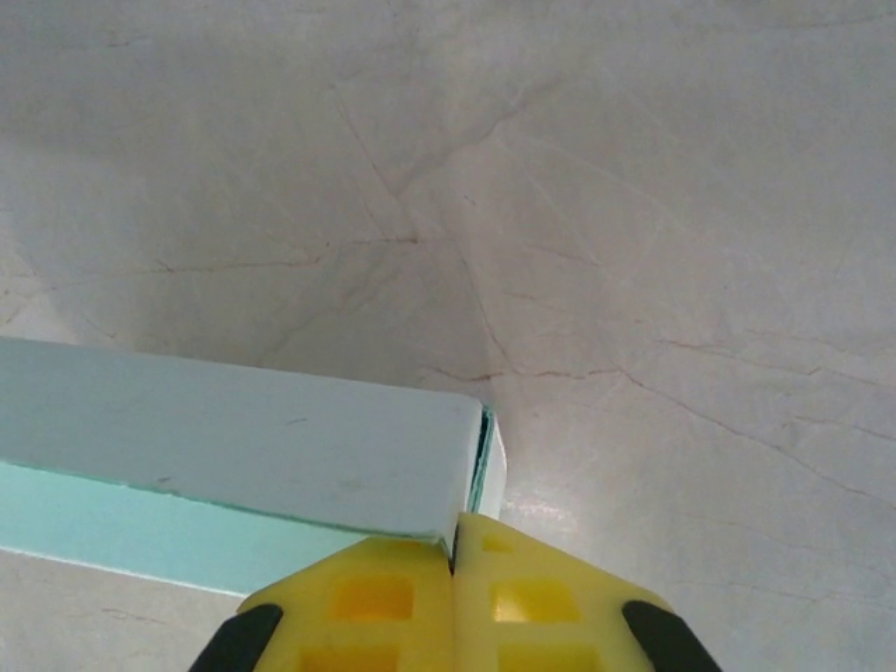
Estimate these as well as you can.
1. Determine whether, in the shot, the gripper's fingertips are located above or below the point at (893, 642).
above
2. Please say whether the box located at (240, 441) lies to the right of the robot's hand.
no
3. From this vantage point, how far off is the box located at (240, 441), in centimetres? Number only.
9.3
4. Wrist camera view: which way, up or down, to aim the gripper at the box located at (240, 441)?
up
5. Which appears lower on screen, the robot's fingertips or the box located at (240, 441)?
the robot's fingertips
